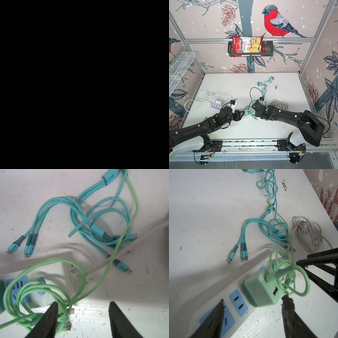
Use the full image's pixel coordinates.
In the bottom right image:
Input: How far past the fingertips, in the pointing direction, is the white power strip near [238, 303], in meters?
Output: Roughly 0.033 meters
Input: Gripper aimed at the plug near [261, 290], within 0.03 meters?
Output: Yes
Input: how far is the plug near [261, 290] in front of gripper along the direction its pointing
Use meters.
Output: Roughly 0.030 meters
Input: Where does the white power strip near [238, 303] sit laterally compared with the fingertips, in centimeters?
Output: Left: 1.9 centimeters
